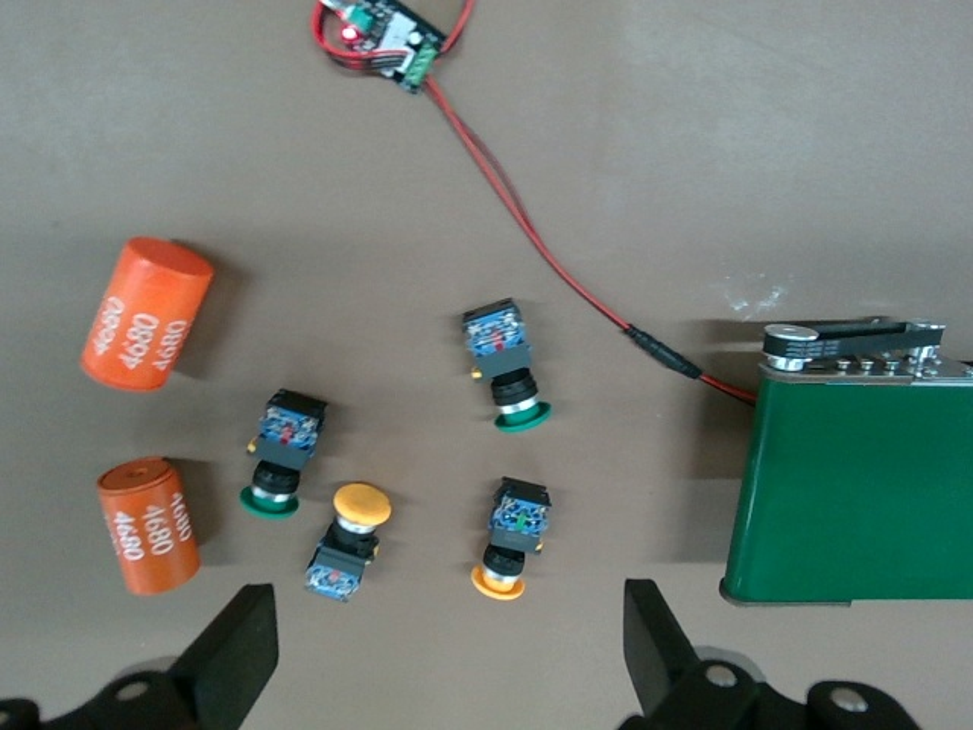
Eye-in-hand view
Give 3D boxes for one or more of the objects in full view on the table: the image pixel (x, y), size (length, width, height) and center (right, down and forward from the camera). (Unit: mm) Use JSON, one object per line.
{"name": "orange cylinder", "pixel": [155, 291], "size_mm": [84, 46, 45], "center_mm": [-195, -30, 348]}
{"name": "orange cylinder", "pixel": [148, 522], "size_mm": [82, 43, 44], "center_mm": [-219, 104, 393]}

